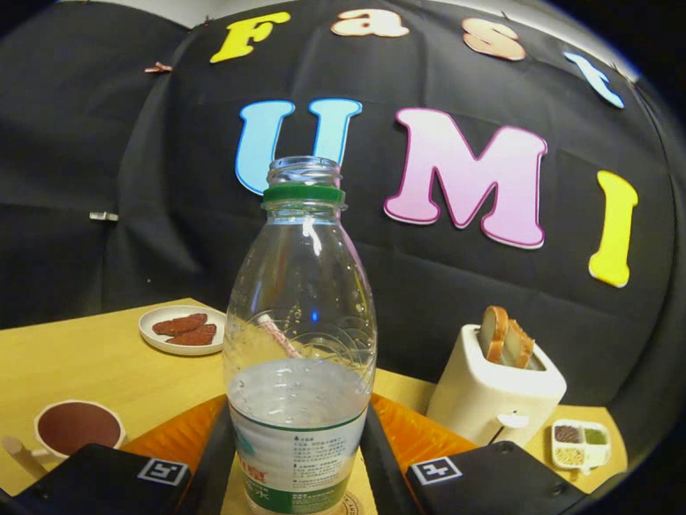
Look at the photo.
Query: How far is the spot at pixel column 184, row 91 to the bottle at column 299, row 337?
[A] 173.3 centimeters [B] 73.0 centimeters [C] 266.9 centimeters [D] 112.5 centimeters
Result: D
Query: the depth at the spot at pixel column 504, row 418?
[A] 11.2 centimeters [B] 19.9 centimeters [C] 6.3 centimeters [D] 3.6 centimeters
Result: B
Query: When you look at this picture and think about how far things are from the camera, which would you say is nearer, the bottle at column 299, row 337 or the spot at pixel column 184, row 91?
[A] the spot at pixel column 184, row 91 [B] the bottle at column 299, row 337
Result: B
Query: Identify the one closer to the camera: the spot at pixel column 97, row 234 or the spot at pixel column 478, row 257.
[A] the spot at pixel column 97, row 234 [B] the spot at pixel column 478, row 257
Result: B
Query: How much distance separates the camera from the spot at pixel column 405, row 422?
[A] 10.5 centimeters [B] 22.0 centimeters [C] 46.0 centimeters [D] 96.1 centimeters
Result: A
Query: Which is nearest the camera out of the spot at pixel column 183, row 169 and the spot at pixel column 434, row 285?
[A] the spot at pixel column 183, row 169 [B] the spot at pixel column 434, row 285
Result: B
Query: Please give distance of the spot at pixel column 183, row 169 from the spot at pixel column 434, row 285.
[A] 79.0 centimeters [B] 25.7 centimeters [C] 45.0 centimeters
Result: A
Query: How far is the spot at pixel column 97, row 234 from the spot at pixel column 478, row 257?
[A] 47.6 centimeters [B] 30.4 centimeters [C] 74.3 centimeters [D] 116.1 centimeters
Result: D
